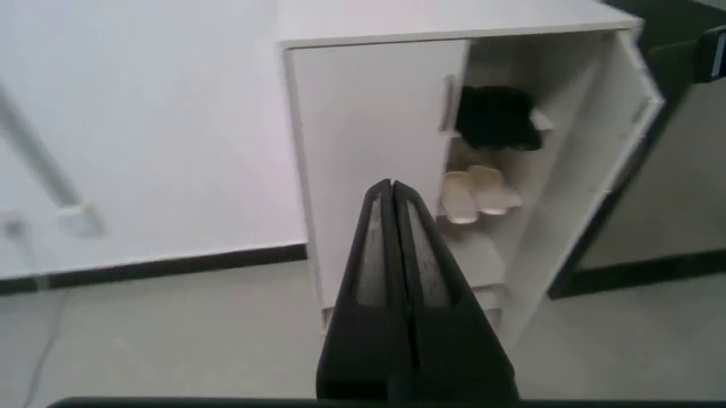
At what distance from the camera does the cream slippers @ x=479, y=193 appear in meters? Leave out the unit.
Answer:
0.987
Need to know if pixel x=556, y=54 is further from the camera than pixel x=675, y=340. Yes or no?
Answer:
no
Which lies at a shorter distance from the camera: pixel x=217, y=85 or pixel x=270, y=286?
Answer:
pixel x=217, y=85
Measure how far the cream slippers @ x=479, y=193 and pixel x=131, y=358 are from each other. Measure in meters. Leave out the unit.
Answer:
1.096
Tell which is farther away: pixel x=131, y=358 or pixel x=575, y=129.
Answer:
pixel x=131, y=358
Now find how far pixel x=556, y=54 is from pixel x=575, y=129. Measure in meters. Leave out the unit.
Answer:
0.171
